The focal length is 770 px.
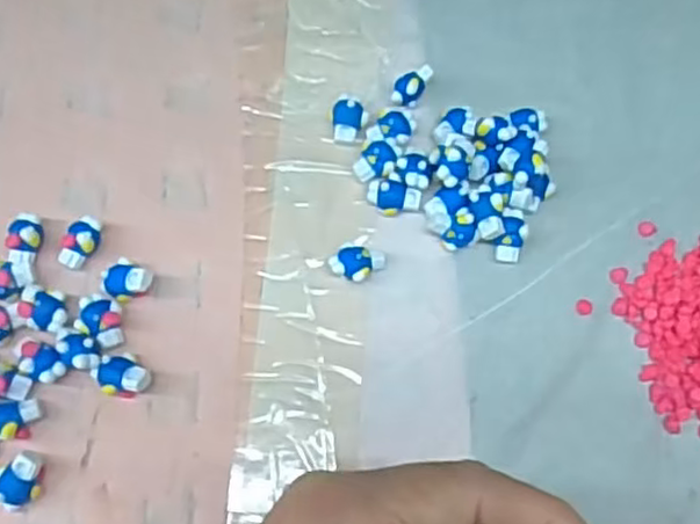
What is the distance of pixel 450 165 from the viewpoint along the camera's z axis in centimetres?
31.3

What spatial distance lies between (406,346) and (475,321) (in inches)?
1.18

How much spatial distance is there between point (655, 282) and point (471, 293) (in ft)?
0.253

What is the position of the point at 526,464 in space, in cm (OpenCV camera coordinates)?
(6.8, 7.9, 29.6)

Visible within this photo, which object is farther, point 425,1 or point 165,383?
point 425,1

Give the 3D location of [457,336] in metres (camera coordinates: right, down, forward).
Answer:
(0.044, 0.030, 0.310)

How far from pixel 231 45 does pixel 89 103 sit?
68 mm

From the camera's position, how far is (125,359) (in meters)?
0.301

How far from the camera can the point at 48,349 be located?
300 millimetres

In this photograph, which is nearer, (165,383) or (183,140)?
(165,383)

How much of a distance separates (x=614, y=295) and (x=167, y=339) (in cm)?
18.3

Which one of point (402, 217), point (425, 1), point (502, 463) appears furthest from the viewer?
point (425, 1)

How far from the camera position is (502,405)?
30.1 centimetres

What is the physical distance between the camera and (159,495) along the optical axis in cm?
29.3

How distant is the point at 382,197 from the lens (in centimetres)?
32.5

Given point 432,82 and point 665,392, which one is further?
point 432,82

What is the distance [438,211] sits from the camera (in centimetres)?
32.1

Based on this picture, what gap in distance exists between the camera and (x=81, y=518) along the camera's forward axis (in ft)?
0.955

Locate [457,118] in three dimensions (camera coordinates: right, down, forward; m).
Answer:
(0.047, -0.062, 0.334)

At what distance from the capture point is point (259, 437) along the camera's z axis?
0.978 feet

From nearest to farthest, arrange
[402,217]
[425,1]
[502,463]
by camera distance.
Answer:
[502,463] → [402,217] → [425,1]

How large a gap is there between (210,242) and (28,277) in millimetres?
72

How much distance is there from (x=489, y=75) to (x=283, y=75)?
0.094m
